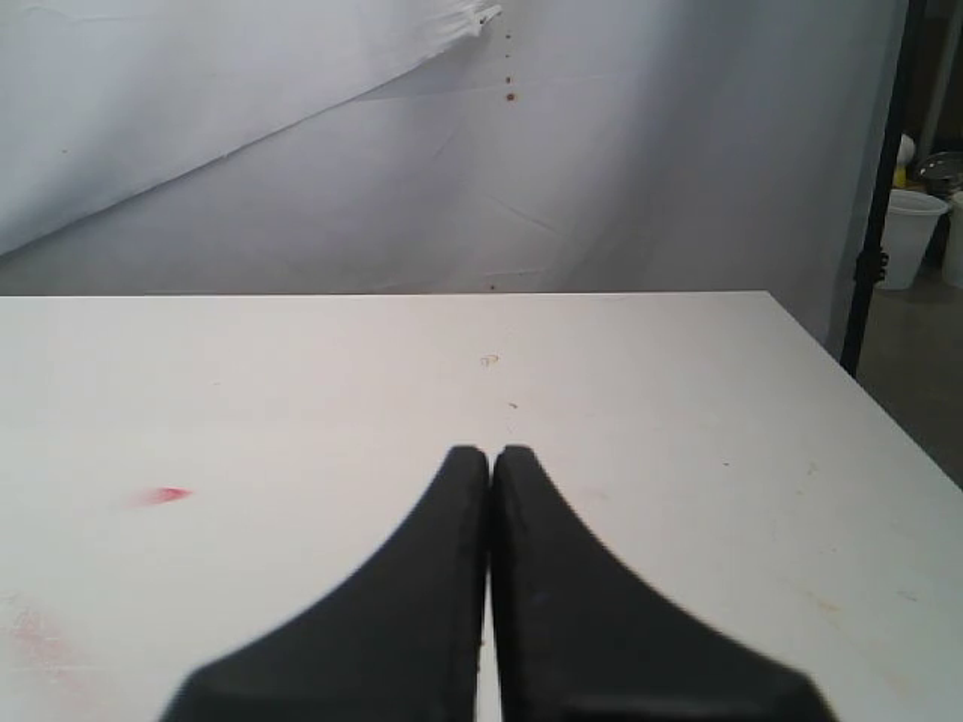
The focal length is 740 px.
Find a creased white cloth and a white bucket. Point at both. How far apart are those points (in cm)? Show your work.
Creased white cloth: at (125, 94), depth ≈ 86.3 cm
White bucket: at (914, 211), depth ≈ 258.6 cm
Difference in the image plane ≈ 191.2 cm
Depth difference = 258.6 − 86.3 = 172.3 cm
Distance = √(difference in the image plane² + depth difference²) = √(191.2² + 172.3²) = 257.4 cm
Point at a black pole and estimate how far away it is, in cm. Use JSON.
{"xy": [870, 263], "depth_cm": 96.3}
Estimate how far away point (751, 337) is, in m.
0.635
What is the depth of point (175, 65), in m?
0.856
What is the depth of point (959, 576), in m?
0.390
